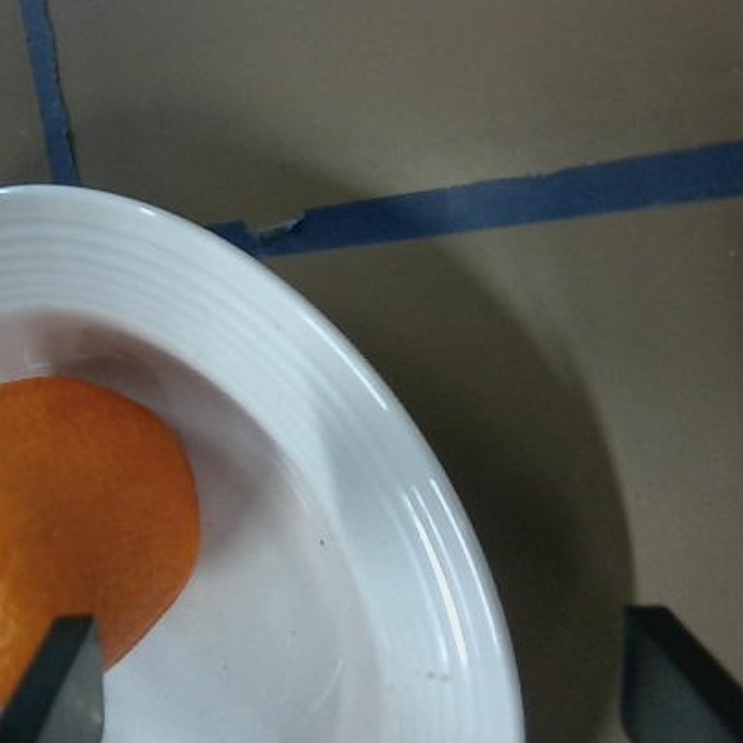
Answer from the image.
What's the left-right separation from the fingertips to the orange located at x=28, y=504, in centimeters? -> left 6.6 centimeters
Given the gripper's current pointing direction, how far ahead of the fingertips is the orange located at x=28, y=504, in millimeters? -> ~17 millimeters
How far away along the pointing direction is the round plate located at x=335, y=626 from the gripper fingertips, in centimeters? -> ~4.2 centimeters
